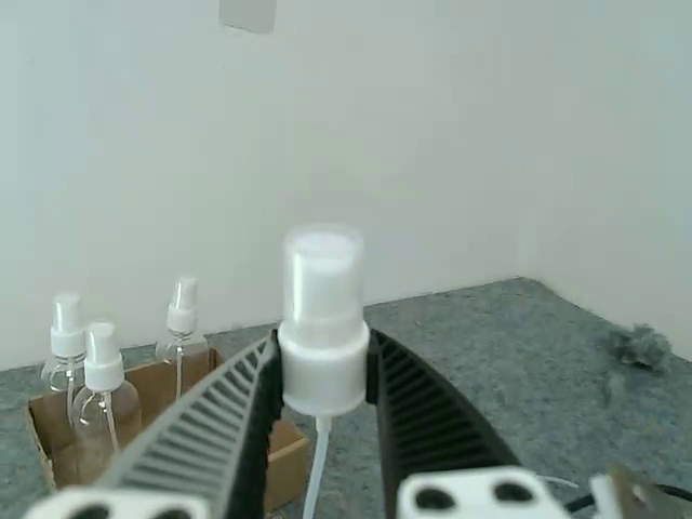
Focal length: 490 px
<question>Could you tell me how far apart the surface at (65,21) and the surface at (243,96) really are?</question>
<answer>17.2 centimetres</answer>
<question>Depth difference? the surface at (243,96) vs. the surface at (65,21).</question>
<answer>10.5 centimetres</answer>
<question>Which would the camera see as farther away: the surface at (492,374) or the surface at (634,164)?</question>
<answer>the surface at (634,164)</answer>
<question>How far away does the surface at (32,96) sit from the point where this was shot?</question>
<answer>42.7 centimetres</answer>
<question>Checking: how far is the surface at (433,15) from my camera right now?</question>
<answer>61.4 centimetres</answer>
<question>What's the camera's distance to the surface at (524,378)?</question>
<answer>58.5 centimetres</answer>
